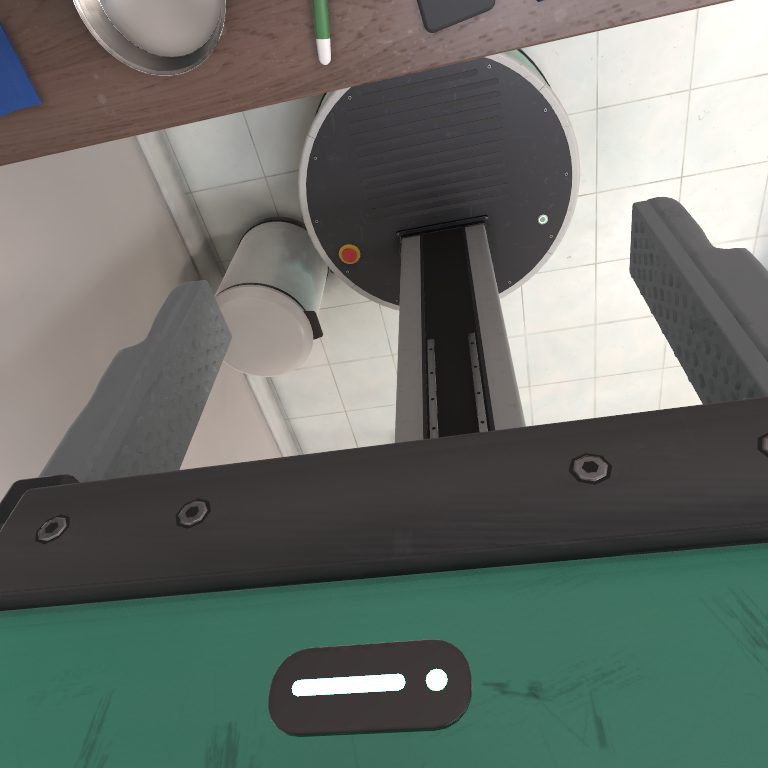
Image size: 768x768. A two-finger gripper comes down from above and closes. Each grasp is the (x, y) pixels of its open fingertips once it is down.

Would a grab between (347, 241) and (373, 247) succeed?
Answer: No

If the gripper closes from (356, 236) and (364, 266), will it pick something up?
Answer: No

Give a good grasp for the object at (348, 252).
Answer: [[337, 251], [362, 256]]

